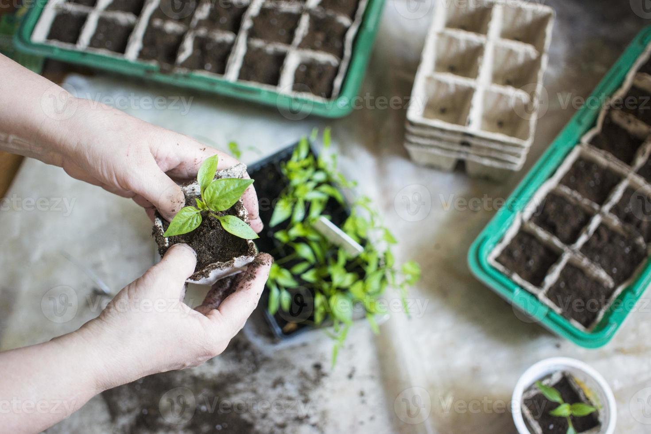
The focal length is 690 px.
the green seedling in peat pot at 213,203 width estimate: 0.055 m.
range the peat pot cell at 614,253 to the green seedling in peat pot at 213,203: 0.349 m.
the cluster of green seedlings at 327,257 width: 0.099 m.
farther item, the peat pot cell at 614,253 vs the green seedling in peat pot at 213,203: The peat pot cell.
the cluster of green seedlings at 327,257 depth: 0.569 m.
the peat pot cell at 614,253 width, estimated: 0.046 m.
